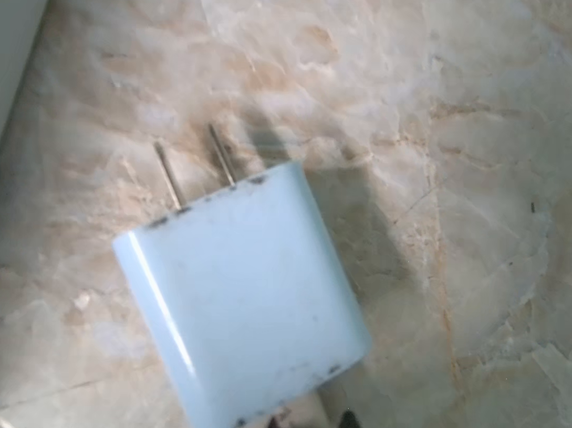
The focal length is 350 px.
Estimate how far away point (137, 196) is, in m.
0.092
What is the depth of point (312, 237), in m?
0.077
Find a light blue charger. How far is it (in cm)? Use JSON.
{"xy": [245, 298], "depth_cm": 7.3}
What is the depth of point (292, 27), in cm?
9.9
